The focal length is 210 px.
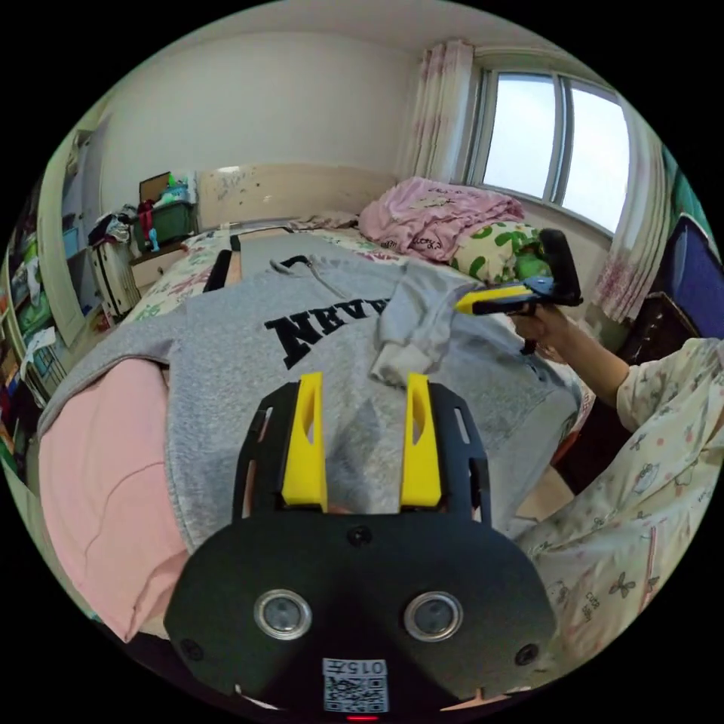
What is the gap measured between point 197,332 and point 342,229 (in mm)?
1680

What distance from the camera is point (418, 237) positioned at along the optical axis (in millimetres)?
1003

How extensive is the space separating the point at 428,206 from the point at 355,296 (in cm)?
107.4

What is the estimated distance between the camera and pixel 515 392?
32.1 cm

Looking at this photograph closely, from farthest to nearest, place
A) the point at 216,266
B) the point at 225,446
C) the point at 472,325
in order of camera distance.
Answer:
the point at 216,266
the point at 472,325
the point at 225,446

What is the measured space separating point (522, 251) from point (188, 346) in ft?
4.845

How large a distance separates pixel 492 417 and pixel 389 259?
0.855m

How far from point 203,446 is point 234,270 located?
715mm

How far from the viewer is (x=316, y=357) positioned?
12.94 inches

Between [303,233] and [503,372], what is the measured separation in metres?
1.558

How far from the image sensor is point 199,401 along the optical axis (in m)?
0.229

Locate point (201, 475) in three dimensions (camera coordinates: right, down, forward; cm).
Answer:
(-17.0, 11.1, 16.7)

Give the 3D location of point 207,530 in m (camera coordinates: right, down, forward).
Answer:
(-0.146, 0.150, 0.129)

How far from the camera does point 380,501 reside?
187 mm

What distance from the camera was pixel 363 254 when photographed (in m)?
0.917

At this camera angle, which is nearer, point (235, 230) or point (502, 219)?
point (502, 219)

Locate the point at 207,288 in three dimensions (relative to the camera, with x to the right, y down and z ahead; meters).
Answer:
(-0.461, -0.237, 0.497)

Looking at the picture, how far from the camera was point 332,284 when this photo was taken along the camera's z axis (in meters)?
0.553

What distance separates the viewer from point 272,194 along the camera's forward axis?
61.94 inches

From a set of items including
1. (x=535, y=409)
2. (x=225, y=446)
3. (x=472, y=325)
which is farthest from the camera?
(x=472, y=325)

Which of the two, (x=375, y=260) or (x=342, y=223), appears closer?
(x=375, y=260)

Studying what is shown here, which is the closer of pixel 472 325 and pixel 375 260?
pixel 472 325

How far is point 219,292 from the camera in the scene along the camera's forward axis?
458mm
